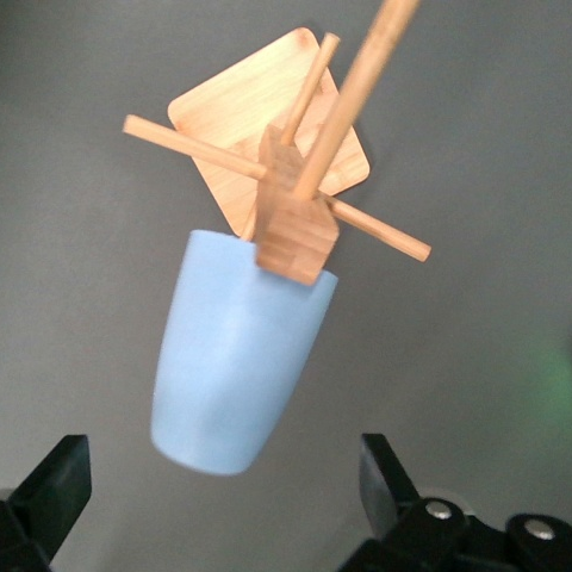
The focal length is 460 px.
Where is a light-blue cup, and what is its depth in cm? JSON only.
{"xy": [244, 322], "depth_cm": 19.7}
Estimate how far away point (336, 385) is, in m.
0.608
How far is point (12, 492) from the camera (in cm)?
12.0
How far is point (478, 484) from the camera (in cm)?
67.0
